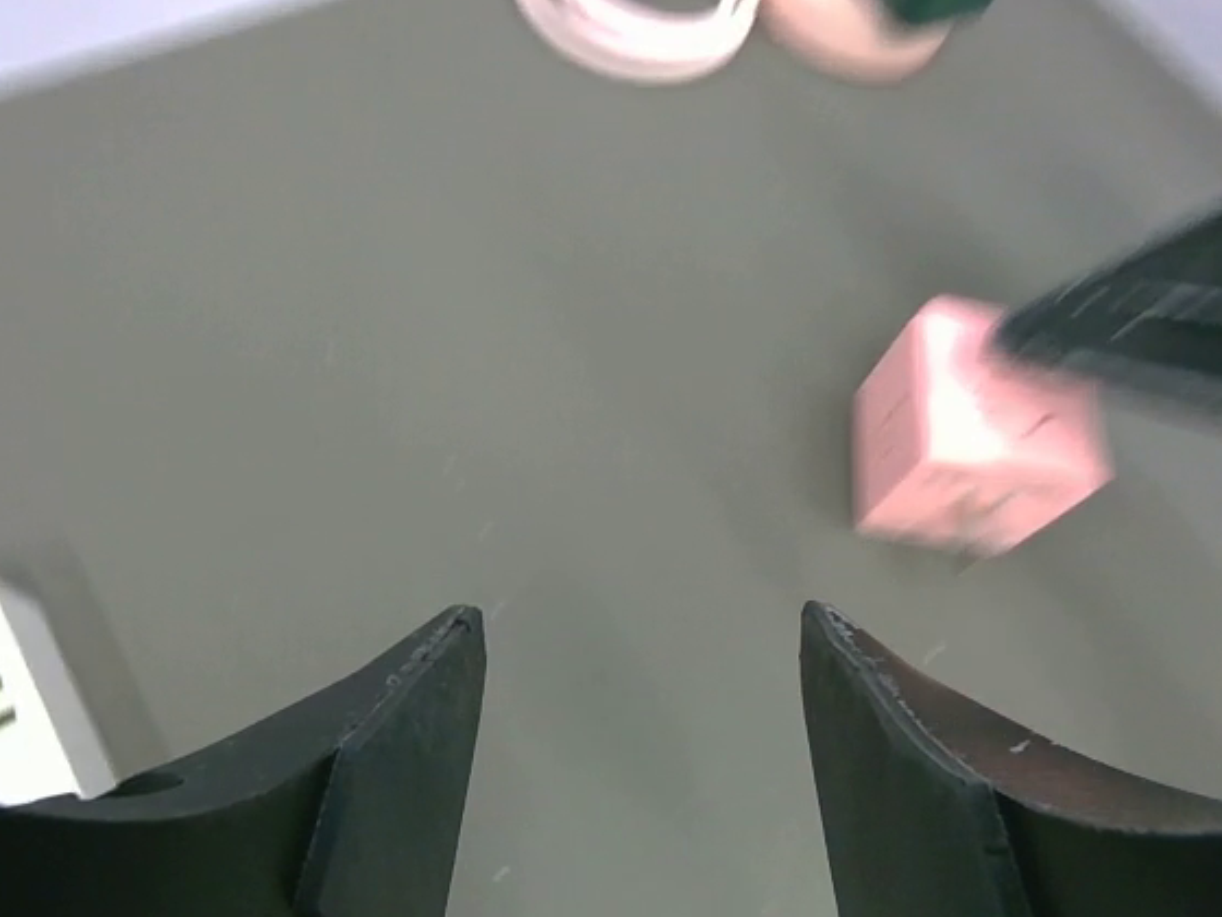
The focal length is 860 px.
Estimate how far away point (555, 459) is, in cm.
30.4
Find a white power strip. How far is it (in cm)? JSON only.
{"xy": [14, 739], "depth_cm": 21.6}
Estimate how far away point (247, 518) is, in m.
0.278
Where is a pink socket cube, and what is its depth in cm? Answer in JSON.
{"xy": [978, 448], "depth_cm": 26.8}
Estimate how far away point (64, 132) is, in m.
0.322
